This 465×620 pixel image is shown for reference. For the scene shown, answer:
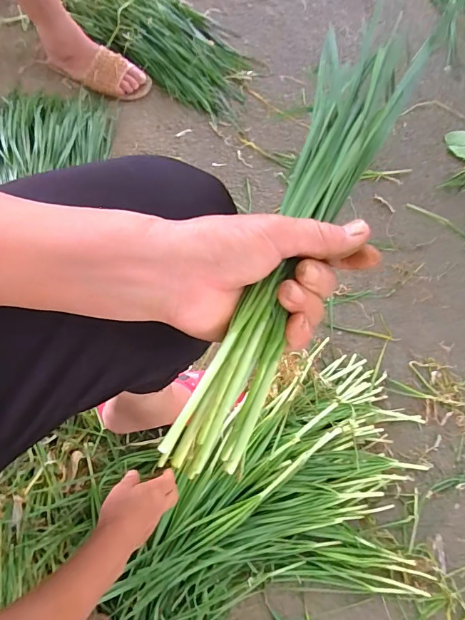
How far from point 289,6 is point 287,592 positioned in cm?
132.2

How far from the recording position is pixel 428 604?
0.630 metres

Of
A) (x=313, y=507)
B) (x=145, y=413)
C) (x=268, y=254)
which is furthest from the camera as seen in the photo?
(x=313, y=507)

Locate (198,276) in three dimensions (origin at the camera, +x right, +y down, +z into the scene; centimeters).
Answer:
(-1.7, -1.6, 19.5)

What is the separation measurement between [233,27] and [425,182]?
642 millimetres

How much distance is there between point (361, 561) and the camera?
63.7cm

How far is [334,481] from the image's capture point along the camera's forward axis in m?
0.639

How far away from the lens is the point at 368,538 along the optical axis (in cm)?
65.1

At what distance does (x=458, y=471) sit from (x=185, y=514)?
0.482 meters

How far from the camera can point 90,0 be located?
101.9 centimetres

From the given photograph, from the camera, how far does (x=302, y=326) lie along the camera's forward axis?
0.713ft

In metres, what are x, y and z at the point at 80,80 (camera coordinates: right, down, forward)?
(-0.347, -0.524, 0.908)

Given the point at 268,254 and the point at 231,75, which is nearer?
the point at 268,254

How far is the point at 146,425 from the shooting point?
0.579 metres

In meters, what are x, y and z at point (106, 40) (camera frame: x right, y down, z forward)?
(-0.310, -0.664, 0.983)

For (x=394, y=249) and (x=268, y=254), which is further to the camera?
(x=394, y=249)

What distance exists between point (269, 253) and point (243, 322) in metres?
0.040

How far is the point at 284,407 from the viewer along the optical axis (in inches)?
25.34

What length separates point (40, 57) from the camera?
972mm

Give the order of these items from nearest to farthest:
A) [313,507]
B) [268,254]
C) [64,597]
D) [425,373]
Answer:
[268,254] < [64,597] < [313,507] < [425,373]

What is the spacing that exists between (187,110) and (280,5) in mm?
450

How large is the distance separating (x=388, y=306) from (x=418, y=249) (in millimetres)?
151

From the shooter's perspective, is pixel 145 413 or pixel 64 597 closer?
pixel 64 597
